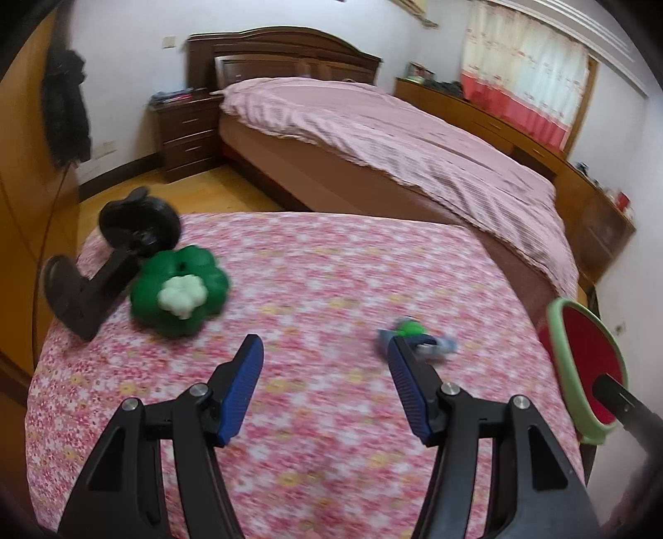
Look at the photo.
Pixel column 348, row 338 has a depth from the camera of 20.5 centimeters.
From the look of it, pixel column 500, row 377 is 19.4 centimeters from the camera.
Between pixel column 434, row 453 and pixel column 318, row 249, the nearer to the camera turns out to be pixel column 434, row 453.
Along the camera's viewing axis, pixel column 422, row 265 is 28.6 centimeters out.
Pixel column 348, row 338 and pixel column 434, row 453 sit about 12.0 centimeters from each other.
